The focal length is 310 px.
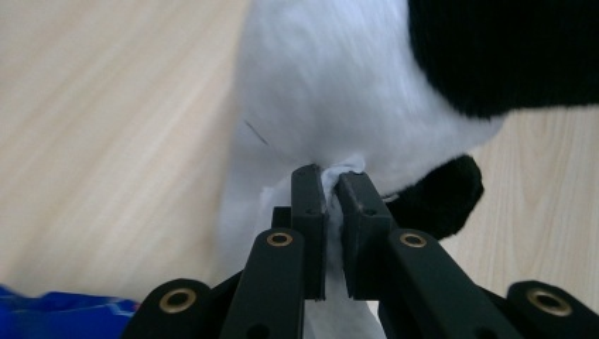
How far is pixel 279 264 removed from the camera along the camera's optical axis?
0.062 metres

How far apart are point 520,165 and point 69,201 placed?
0.893 feet

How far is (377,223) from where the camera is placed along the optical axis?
74 millimetres

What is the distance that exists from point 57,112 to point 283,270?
0.669 ft

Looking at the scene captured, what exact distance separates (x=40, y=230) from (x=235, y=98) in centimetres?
13.1

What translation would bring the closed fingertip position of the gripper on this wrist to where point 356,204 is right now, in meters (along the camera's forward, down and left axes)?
(-0.035, 0.001, -0.005)

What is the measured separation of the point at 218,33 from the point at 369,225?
0.656ft

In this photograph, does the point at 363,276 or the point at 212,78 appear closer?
the point at 363,276

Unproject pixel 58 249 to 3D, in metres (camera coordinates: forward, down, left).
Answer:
(0.160, 0.042, 0.127)

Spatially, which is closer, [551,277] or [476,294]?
[476,294]

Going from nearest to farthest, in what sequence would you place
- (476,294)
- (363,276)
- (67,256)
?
(476,294), (363,276), (67,256)

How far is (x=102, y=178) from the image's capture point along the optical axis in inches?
6.92

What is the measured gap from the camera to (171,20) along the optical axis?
22.3cm

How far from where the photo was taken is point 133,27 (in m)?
0.218

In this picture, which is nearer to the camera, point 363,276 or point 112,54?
point 363,276

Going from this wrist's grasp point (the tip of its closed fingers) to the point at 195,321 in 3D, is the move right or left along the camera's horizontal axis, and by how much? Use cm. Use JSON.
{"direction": "left", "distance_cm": 2.7}

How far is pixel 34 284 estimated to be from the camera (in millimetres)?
153

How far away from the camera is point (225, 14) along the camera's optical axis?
22.8 cm

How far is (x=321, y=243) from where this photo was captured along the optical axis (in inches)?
3.02

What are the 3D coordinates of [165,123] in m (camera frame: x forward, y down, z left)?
(0.191, -0.029, 0.084)

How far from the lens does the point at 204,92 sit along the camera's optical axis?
20.1 centimetres

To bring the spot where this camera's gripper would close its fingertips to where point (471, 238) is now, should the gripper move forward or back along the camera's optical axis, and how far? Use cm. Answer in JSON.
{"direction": "forward", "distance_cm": 6.2}

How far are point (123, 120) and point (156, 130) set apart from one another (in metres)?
0.022

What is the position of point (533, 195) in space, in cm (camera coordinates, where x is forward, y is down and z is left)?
(18.8, 1.6, -14.5)

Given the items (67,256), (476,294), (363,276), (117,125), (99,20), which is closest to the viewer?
(476,294)

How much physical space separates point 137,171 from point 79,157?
36 mm

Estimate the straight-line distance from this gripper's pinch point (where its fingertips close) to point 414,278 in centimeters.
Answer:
5.9
